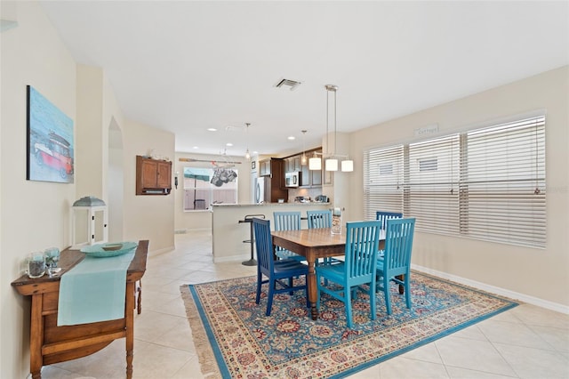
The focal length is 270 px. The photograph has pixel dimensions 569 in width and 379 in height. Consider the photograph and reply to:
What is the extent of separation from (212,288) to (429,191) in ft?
11.4

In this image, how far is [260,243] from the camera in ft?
9.68

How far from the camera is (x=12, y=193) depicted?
1570mm

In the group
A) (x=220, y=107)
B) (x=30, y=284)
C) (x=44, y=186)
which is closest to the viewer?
(x=30, y=284)

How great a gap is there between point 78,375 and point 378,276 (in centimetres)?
278

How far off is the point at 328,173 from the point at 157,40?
419 centimetres

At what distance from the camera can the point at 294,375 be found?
5.98ft

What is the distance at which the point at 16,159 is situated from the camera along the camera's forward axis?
63.4 inches

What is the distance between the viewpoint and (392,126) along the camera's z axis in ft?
15.6

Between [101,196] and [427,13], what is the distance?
342 cm

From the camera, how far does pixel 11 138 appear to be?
5.09 feet

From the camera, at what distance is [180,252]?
5.65 m

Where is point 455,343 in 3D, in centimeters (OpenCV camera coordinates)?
(142, 128, 223)

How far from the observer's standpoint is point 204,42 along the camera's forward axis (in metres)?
2.36

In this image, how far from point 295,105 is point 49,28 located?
275 centimetres

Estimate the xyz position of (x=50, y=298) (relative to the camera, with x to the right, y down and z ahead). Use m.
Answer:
(-1.45, 0.68, 1.67)

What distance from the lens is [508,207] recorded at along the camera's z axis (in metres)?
3.23

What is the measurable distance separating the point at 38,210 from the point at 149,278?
2.31 metres

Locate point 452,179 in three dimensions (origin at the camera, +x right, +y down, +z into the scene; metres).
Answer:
(2.38, -0.14, 3.81)

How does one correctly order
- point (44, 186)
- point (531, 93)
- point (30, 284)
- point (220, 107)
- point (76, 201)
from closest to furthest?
point (30, 284) < point (44, 186) < point (76, 201) < point (531, 93) < point (220, 107)

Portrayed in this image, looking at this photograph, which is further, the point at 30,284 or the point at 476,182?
the point at 476,182

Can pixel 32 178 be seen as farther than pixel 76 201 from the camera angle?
No

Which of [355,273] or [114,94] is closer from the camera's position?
[355,273]
